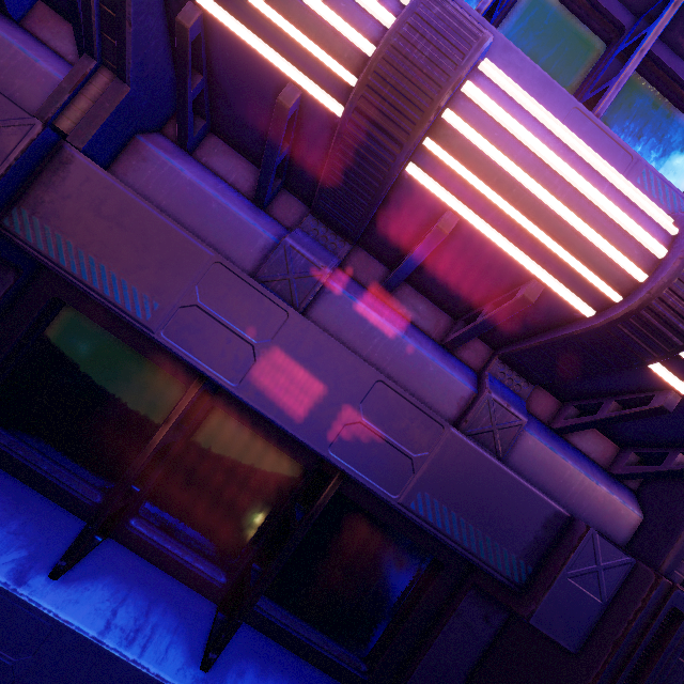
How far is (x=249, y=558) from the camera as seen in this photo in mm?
2699

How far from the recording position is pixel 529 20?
10.2ft

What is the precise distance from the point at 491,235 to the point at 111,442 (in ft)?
10.4

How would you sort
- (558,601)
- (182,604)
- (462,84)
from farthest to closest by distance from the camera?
(182,604)
(558,601)
(462,84)

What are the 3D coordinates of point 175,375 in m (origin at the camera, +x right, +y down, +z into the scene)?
(-1.28, 0.26, 2.63)

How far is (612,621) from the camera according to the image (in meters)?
2.21

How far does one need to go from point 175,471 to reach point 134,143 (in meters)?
2.48

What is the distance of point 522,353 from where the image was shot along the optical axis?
254 cm

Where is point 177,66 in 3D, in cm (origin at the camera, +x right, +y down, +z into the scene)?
(-98, -165, 204)

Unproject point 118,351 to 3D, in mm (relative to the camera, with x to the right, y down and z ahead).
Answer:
(-1806, 73, 2758)

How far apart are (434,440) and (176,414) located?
1723mm

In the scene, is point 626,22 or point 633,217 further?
point 626,22

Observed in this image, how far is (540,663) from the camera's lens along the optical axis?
2.41 meters

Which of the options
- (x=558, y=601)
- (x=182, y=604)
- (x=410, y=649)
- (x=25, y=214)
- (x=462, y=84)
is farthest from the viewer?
(x=410, y=649)

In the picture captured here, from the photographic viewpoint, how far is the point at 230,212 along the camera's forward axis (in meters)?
2.43

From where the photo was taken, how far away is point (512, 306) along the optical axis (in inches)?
84.7

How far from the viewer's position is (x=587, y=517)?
2.72 metres

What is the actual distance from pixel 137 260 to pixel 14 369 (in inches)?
63.2

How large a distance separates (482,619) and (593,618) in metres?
0.84

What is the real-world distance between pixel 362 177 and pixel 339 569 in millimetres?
3082

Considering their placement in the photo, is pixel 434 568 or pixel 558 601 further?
pixel 434 568

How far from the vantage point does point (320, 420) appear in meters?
2.22
